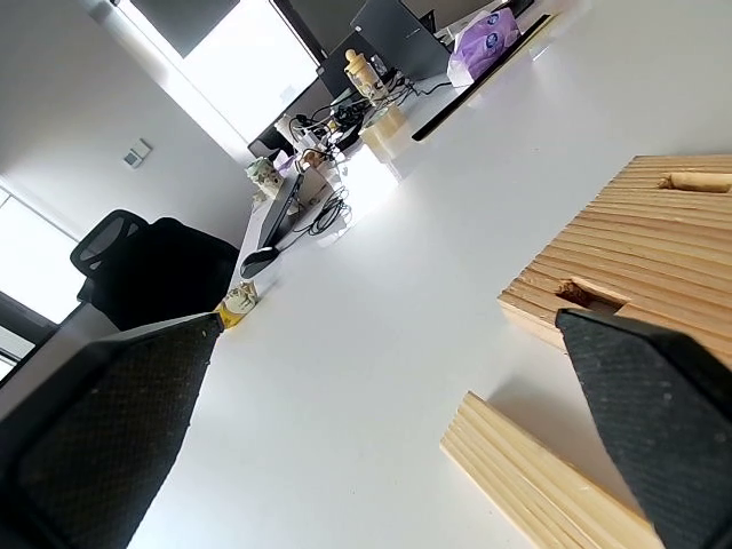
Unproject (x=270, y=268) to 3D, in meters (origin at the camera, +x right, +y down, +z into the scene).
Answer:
(-0.225, -0.059, 0.727)

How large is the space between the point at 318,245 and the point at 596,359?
0.582 meters

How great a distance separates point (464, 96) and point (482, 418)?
2.075ft

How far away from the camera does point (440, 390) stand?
23.8 centimetres

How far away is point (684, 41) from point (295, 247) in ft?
2.029

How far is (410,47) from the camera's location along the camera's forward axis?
85.2 centimetres

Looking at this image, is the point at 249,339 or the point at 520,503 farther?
the point at 249,339

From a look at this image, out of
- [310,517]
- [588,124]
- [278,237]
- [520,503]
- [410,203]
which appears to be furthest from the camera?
[278,237]

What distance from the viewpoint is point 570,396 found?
183mm

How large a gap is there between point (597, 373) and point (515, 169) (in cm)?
34.2

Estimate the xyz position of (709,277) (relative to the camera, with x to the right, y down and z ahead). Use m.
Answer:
(0.147, -0.009, 0.152)

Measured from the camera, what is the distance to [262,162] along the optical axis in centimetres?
104.5

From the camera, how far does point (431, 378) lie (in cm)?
24.9

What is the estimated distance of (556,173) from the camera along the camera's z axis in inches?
12.43

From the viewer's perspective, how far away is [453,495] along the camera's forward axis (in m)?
0.186

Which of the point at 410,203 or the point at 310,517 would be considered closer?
the point at 310,517

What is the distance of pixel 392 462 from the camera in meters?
0.223

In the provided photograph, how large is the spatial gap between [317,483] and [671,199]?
28.5cm

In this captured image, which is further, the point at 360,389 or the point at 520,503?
the point at 360,389

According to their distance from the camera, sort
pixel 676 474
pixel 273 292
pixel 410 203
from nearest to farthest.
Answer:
pixel 676 474 → pixel 410 203 → pixel 273 292

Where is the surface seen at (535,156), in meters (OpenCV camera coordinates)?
(0.162, -0.144, 0.356)

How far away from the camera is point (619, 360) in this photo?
0.066m

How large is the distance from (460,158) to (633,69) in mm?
196
